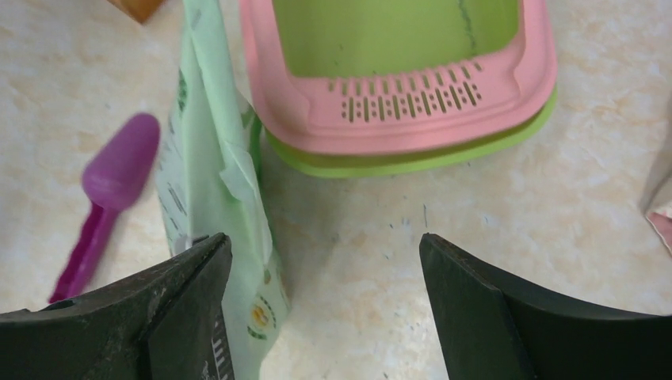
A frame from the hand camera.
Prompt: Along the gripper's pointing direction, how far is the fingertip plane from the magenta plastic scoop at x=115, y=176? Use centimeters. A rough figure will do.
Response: Approx. 17 cm.

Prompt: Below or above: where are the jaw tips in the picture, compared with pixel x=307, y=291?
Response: The jaw tips appear above pixel x=307, y=291 in the picture.

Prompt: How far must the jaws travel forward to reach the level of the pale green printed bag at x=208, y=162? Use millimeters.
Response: 56 mm in the pointing direction.

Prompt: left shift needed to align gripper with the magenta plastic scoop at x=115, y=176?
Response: yes

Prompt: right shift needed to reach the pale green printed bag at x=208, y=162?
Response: no

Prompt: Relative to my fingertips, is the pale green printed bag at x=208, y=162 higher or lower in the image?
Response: The pale green printed bag at x=208, y=162 is higher in the image.

